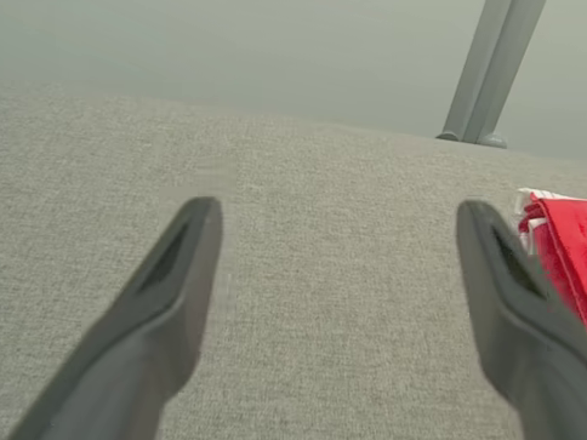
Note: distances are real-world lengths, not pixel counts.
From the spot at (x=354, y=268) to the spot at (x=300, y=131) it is 0.16 meters.
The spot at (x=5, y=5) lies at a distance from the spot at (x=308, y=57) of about 0.35 meters.
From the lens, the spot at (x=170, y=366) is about 0.08 meters away.
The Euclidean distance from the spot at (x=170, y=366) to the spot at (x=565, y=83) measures 0.77 meters.
